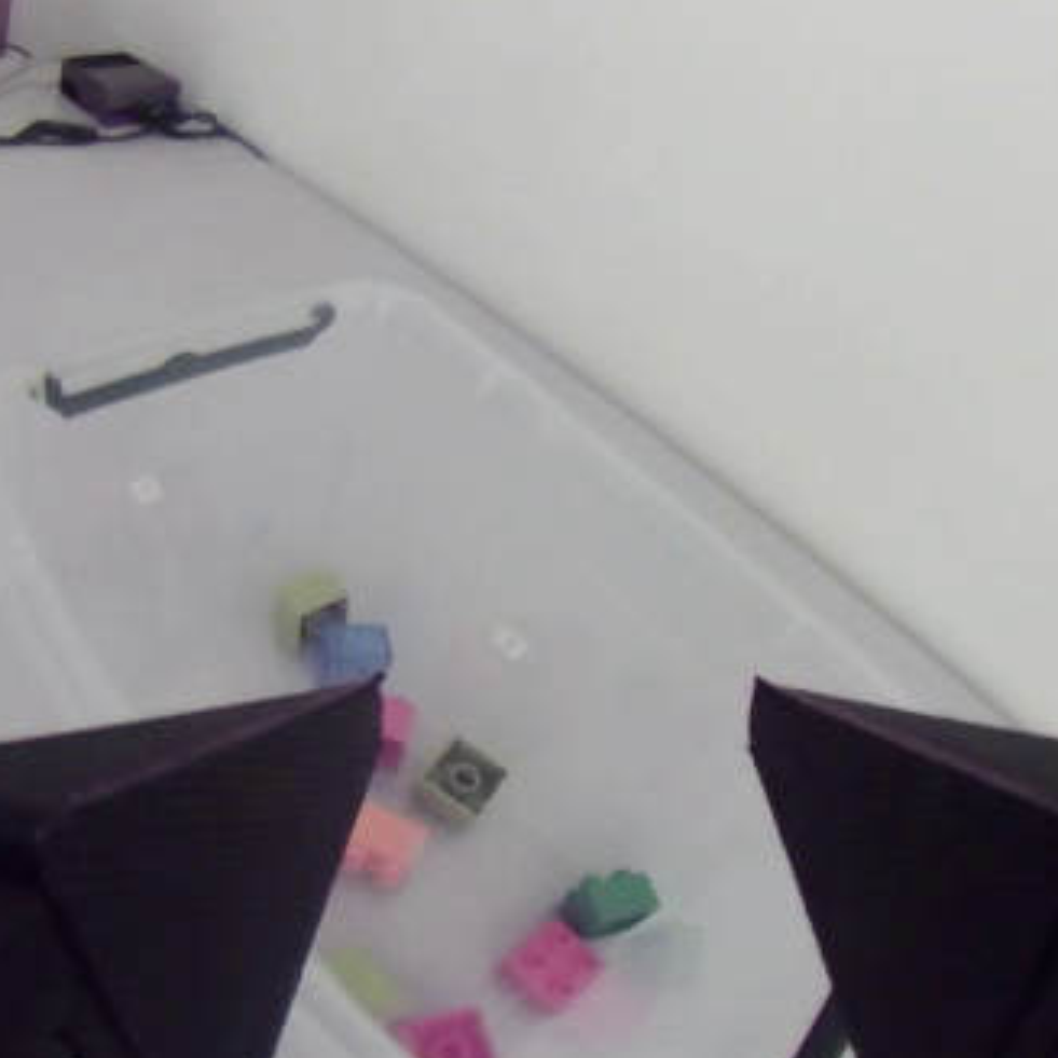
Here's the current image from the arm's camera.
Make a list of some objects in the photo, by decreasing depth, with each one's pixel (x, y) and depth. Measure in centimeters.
light green toy block: [318, 593]; 33.7 cm
blue toy block: [347, 655]; 32.4 cm
light green toy block: [357, 972]; 22.1 cm

